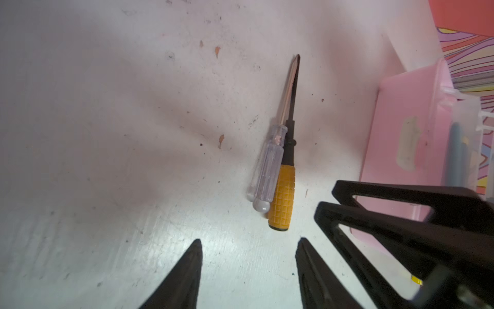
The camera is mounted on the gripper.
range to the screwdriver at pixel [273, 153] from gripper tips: 0.083 m
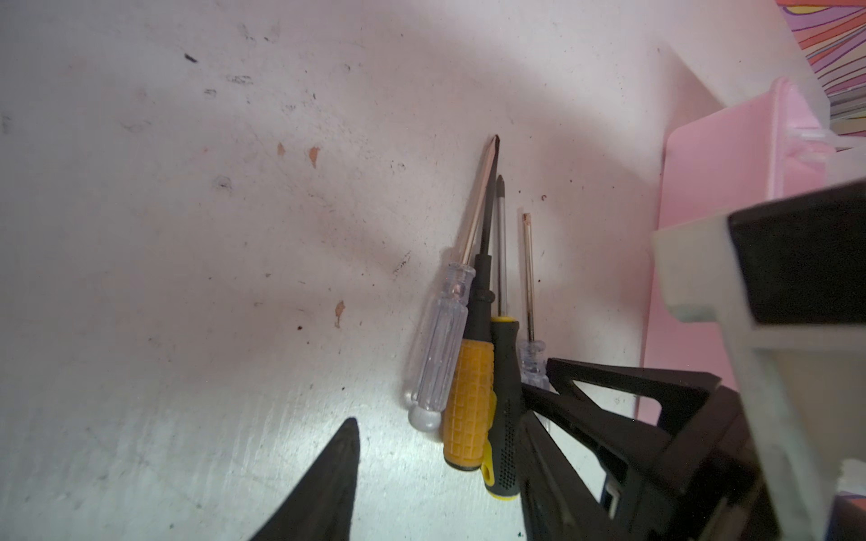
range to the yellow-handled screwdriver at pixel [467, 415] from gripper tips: 0.052 m
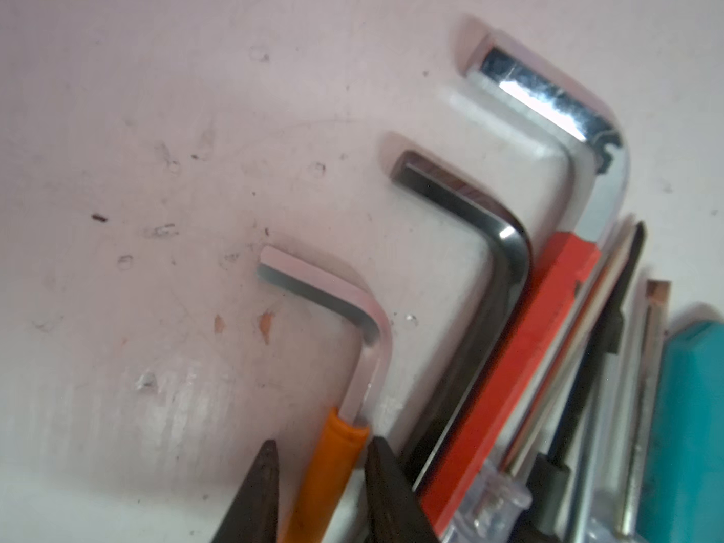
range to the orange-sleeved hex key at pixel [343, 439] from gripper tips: 0.010 m
